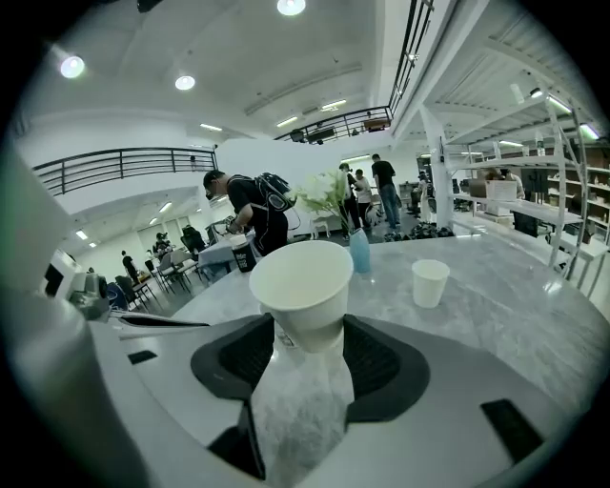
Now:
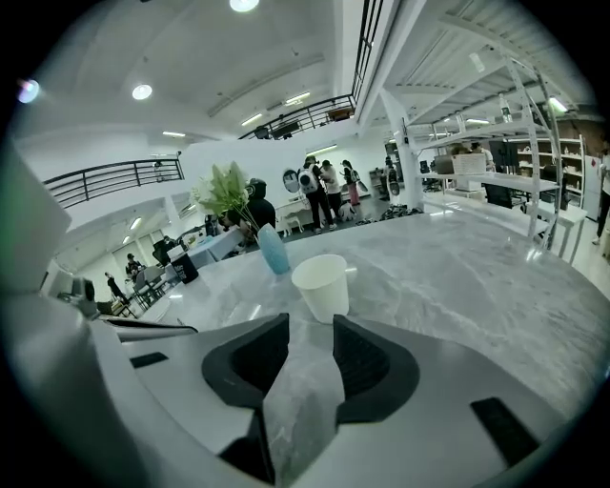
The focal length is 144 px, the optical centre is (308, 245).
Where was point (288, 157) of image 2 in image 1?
[322, 162]
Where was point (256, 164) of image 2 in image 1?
[290, 166]
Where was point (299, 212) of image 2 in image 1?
[329, 217]
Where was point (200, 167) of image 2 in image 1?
[235, 162]
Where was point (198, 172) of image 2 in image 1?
[232, 166]
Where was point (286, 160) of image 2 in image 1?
[320, 165]
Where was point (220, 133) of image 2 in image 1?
[256, 132]
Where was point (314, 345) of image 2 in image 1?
[424, 321]
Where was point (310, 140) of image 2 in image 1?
[344, 148]
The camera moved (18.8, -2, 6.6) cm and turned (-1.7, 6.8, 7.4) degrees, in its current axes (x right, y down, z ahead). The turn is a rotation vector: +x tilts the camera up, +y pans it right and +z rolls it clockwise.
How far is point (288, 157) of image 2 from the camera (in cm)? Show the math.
In image 1: (322, 162)
Lens distortion: too large to triangulate
Depth ≈ 318.9 cm
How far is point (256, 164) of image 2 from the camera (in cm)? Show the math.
In image 1: (290, 166)
Lens distortion: too large to triangulate
Depth ≈ 316.2 cm
